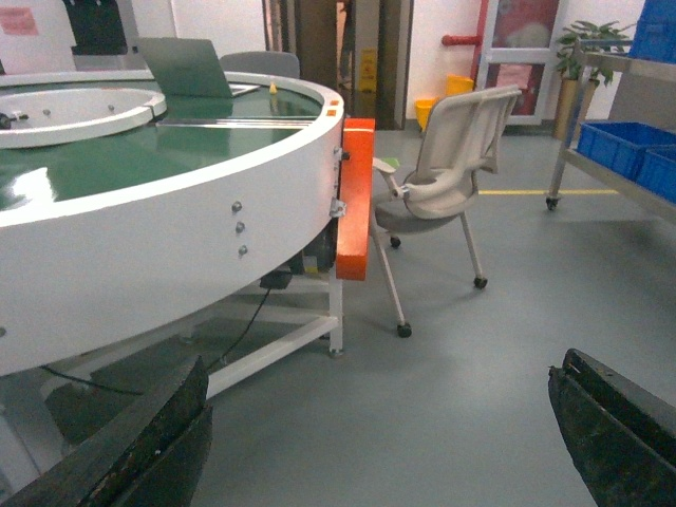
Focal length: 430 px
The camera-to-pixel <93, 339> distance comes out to 68 cm.
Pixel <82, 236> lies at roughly 61 cm from the camera.
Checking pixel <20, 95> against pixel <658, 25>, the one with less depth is pixel <20, 95>.
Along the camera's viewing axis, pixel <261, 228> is 84 cm out.
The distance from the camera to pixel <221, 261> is 78 cm.
